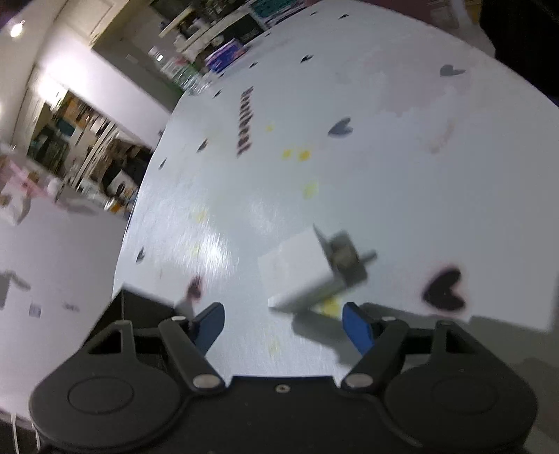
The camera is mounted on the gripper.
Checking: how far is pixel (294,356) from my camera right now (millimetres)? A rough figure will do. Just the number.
168
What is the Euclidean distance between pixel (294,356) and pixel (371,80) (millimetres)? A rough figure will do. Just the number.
300
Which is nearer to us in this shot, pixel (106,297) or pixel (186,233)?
pixel (186,233)
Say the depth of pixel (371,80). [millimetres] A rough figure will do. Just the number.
252
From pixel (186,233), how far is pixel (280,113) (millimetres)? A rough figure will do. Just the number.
204
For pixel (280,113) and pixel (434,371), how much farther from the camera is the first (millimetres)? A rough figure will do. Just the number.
271
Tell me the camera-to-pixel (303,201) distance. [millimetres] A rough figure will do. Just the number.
228
